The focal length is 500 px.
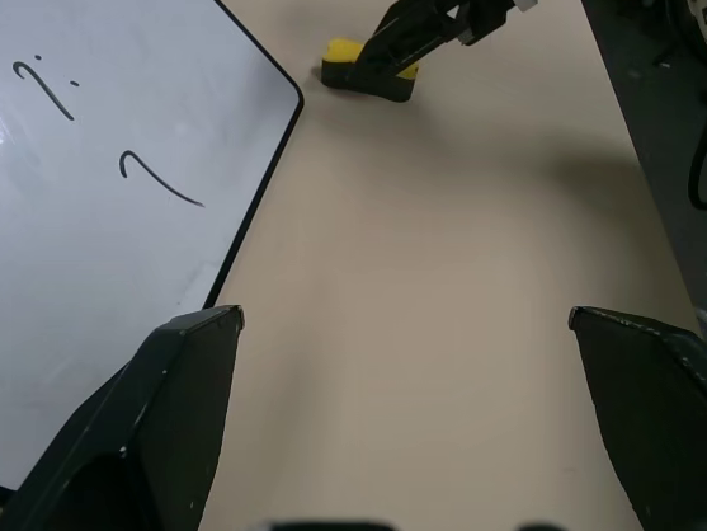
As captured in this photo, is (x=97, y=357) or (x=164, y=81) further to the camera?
(x=164, y=81)

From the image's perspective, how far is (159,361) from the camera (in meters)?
0.069

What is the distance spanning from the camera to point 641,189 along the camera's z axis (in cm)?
32.4

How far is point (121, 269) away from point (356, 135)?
166 mm

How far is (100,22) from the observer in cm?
24.2

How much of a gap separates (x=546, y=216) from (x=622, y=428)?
235mm

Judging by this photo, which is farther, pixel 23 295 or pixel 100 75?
pixel 100 75

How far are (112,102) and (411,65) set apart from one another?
0.186m

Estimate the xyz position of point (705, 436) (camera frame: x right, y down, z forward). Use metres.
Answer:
(0.045, 0.022, 0.062)

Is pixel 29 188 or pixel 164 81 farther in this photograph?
pixel 164 81

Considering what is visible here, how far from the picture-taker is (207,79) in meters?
0.289

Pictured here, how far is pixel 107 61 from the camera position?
238 mm

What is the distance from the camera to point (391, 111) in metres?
0.336

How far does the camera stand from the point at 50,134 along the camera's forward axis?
205mm

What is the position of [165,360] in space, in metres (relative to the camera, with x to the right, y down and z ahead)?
(-0.026, 0.013, 0.069)

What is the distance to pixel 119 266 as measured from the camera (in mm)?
213

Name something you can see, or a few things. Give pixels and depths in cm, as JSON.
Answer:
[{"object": "eraser", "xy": [343, 73], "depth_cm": 33.8}]

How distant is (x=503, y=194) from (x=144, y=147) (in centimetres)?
20.0
